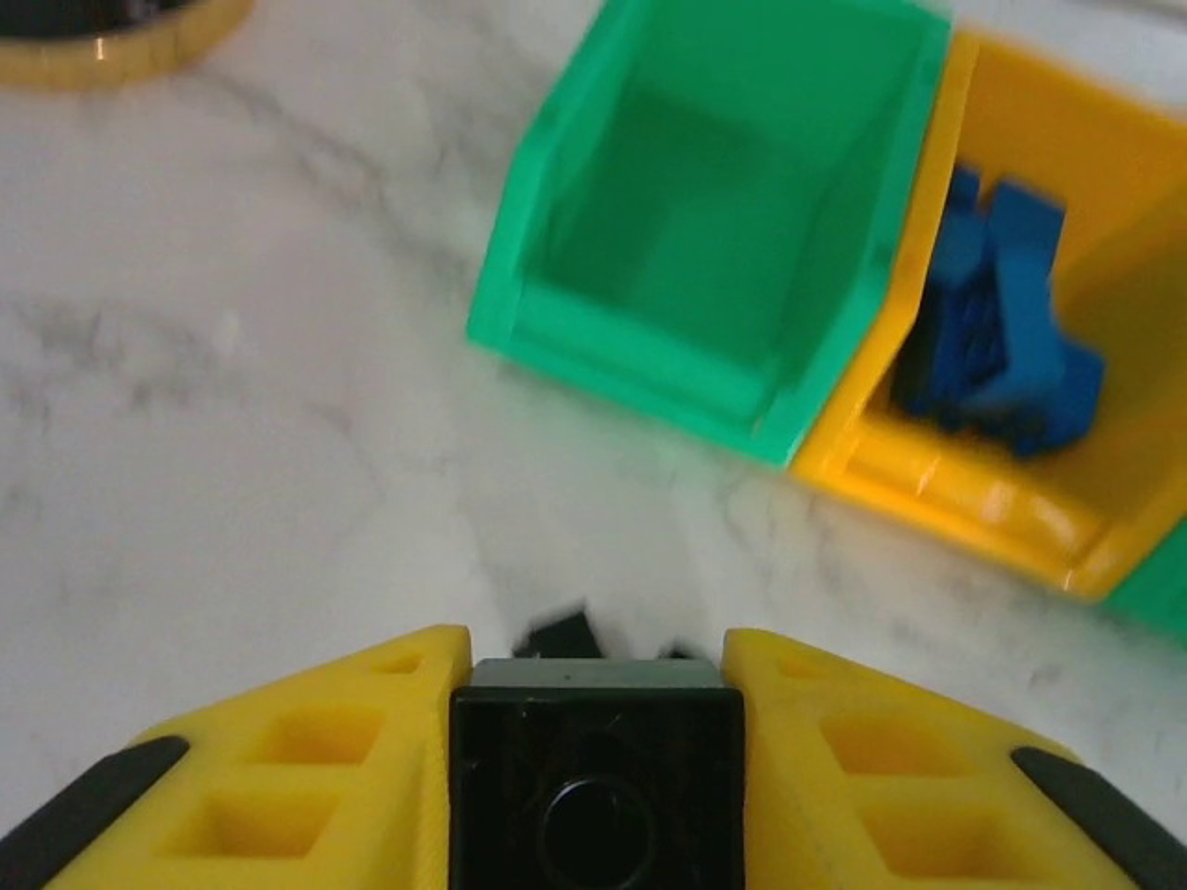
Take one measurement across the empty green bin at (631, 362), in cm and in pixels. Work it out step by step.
Actual size ≈ 12.0 cm
Edge pixels: (535, 118), (894, 253)
Size in the image = √((894 − 535)² + (253 − 118)²) = 384 px
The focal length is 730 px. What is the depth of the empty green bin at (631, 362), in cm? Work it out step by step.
Distance = focal length × actual size / size in the image = 730 × 12.0 / 384 = 22.8 cm
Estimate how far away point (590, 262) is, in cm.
29.8
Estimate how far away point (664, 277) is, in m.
0.30
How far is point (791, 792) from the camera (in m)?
0.06
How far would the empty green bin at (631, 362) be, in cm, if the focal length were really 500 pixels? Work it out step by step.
Distance = focal length × actual size / size in the image = 500 × 12.0 / 384 = 15.6 cm
